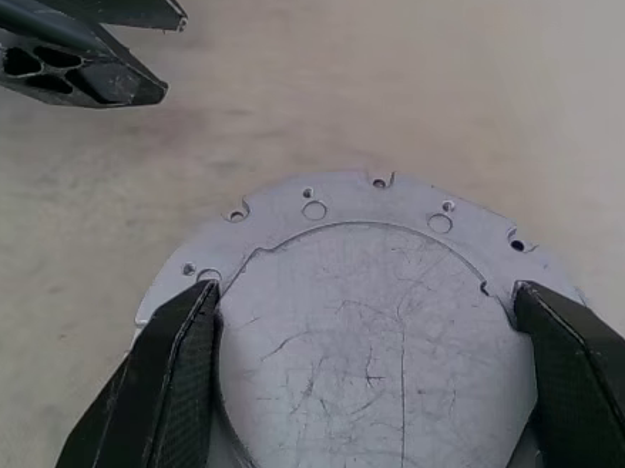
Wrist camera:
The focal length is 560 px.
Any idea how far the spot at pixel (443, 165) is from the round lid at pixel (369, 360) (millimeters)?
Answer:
75 mm
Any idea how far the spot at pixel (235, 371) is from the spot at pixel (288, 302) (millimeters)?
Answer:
16 mm
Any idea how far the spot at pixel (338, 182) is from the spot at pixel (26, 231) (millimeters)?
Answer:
82 mm
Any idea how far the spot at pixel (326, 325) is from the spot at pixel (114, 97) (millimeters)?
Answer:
83 mm
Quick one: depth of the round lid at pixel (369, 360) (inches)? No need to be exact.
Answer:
4 in
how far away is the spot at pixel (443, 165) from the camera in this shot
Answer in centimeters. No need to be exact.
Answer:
15 cm
